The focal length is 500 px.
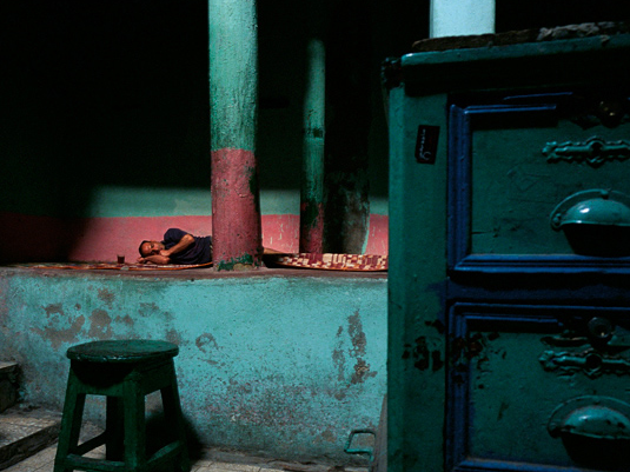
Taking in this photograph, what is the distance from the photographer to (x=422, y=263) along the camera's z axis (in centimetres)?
103

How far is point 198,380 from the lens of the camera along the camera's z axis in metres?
2.66

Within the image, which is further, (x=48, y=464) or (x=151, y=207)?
(x=151, y=207)

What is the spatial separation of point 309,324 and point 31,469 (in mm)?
1591

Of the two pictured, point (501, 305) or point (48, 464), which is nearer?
point (501, 305)

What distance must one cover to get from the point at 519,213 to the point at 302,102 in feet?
18.2

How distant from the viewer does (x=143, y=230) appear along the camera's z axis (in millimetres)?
6369

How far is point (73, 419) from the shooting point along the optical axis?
2.14 m

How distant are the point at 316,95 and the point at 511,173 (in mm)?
4536

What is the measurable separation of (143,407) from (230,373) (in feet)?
1.91

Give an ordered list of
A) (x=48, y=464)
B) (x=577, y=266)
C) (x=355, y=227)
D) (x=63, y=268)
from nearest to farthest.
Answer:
(x=577, y=266) → (x=48, y=464) → (x=63, y=268) → (x=355, y=227)

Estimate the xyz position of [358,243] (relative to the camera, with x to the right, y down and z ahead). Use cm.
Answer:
(52, 9, 605)

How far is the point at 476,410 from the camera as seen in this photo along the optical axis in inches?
40.4

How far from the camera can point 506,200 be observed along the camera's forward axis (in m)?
1.01

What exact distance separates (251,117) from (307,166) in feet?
7.21

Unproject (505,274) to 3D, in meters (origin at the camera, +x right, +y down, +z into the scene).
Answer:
(0.37, 0.08, 0.99)

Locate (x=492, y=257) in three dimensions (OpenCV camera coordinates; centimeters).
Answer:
(35, 4, 100)

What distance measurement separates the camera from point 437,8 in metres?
2.63

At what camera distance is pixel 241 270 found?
298 centimetres

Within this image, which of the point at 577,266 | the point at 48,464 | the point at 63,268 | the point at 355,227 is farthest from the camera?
the point at 355,227

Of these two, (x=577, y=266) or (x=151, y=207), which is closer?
(x=577, y=266)

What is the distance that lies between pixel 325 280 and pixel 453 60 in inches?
66.2

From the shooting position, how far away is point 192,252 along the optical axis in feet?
17.3
